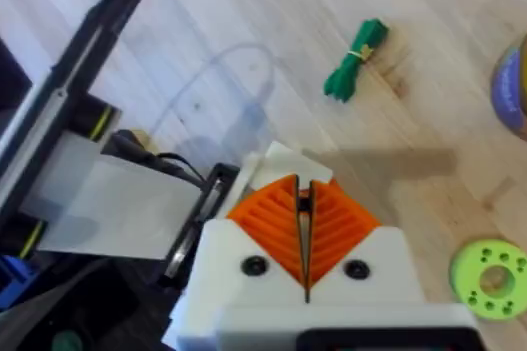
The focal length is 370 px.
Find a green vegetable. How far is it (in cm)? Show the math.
Location: (356, 60)
Opposite edges: (333, 97), (380, 21)
Span in the image = √((380 - 333)² + (97 - 21)²) = 89 px
Physical span ≈ 9.7 cm
Depth = focal length × physical span / span in the image = 370 × 9.7 / 89 = 40.3 cm
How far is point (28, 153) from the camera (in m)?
0.161
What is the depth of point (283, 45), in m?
0.443
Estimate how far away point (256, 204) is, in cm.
16.9
